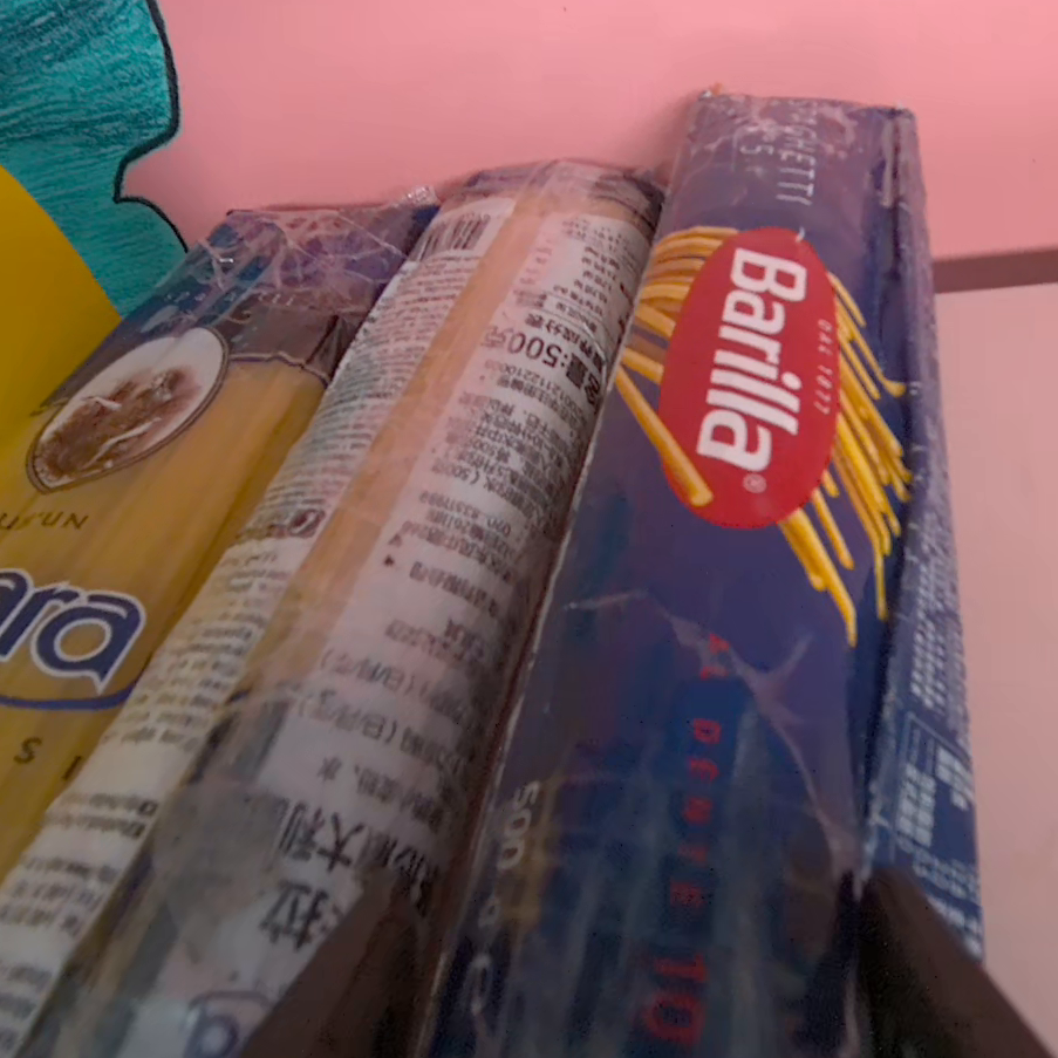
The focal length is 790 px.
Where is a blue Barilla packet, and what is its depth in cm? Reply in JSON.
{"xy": [736, 725], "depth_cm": 9.8}
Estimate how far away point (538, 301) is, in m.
0.194
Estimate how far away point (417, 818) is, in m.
0.117
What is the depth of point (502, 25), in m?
0.247
